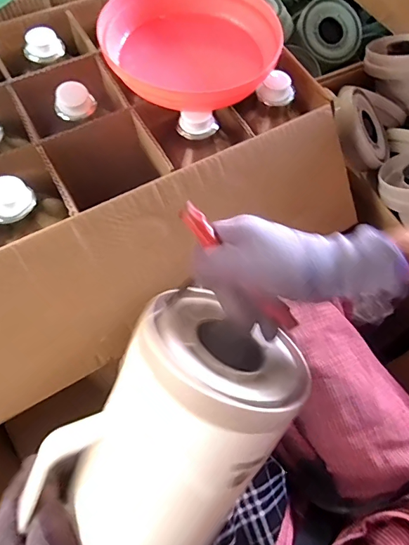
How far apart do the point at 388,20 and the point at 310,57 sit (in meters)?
0.217

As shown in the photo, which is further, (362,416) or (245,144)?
(245,144)

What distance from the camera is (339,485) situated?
1.536 feet

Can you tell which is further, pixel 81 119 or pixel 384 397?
pixel 81 119

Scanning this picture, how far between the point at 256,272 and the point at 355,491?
31.0 centimetres

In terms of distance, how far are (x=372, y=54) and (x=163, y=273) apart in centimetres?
58.0

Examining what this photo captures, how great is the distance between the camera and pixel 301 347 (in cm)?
45.5

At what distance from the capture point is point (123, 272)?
51.7 cm

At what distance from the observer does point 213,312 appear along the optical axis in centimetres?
35.5

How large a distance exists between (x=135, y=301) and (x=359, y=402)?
0.281 m

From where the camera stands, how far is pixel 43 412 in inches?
25.51

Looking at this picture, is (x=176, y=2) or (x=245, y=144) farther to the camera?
(x=176, y=2)

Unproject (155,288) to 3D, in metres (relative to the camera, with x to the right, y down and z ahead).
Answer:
(-0.060, 0.018, 0.537)

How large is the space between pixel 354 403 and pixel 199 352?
0.236 meters

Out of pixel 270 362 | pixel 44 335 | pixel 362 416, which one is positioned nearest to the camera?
pixel 270 362

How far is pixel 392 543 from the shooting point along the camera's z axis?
0.402 meters

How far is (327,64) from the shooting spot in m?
0.837

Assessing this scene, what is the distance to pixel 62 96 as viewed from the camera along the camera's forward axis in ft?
1.783

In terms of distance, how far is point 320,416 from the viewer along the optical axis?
1.487 feet

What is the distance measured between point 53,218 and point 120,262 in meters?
0.099

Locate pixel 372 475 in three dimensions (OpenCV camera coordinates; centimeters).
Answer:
(17.7, 21.2, 44.9)

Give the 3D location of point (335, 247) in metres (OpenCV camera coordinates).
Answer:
(0.093, -0.018, 0.293)

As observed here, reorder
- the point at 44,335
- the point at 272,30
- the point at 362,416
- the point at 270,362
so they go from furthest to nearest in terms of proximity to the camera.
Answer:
1. the point at 272,30
2. the point at 44,335
3. the point at 362,416
4. the point at 270,362
